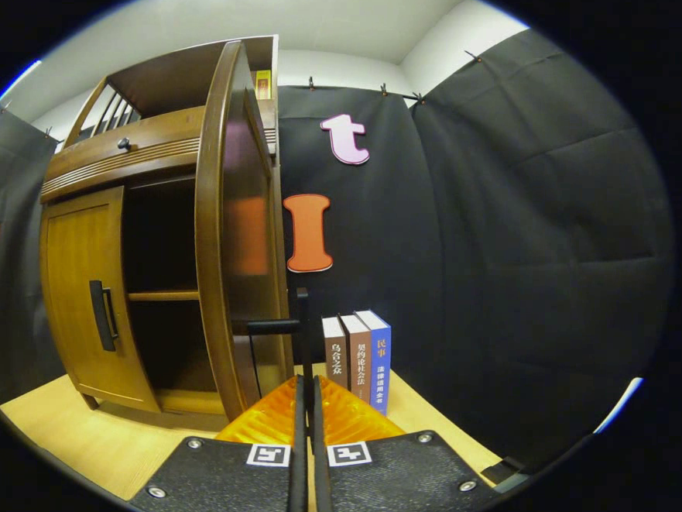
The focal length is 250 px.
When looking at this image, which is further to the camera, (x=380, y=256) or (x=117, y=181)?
(x=380, y=256)

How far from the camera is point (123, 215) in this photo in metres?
0.308

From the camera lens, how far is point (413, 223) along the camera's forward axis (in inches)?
37.98

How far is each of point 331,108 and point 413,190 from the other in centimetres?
56.7

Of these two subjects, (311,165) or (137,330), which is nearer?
(137,330)

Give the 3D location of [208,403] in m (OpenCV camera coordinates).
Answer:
(-0.264, 0.358, 0.378)

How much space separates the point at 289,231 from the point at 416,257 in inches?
19.68

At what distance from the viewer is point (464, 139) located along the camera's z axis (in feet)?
2.663

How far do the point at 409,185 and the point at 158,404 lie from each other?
1157 mm

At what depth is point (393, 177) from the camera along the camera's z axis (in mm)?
971

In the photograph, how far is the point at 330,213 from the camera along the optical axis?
0.904 m

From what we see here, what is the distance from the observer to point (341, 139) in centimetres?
93.5

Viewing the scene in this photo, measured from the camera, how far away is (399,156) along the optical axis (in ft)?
3.255

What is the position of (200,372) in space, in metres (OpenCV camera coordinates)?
(-0.363, 0.359, 0.512)

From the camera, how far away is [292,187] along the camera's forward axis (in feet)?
2.885

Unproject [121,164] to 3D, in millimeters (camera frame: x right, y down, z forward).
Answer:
(-384, -197, 283)

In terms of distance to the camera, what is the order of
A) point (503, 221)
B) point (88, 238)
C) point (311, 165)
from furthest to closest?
point (311, 165), point (503, 221), point (88, 238)

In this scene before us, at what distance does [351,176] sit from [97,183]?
0.845 m

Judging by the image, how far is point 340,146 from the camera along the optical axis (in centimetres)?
93.2

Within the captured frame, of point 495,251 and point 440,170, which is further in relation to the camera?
point 440,170

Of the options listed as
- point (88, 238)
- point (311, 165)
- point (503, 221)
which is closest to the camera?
point (88, 238)

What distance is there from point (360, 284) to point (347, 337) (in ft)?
1.619

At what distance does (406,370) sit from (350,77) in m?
1.722
